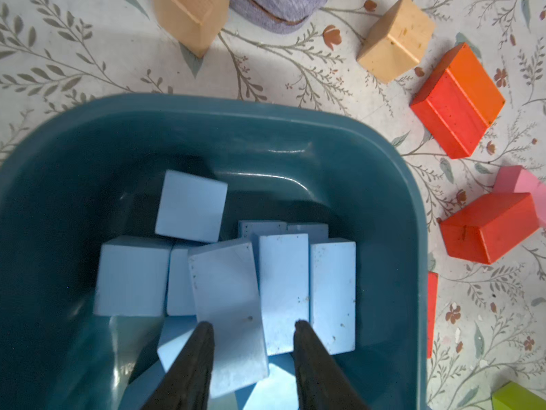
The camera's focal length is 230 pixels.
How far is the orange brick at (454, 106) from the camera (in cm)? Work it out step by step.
Physical size ≈ 5.8 cm
Opposite edges: (427, 128), (490, 78)
Apparent size = sqrt((490 - 427)^2 + (128 - 78)^2) = 80 px
Depth = focal length * physical size / apparent size = 230 * 5.8 / 80 = 16.7 cm
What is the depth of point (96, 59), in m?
0.125
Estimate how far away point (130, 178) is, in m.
0.128
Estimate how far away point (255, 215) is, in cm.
14.4
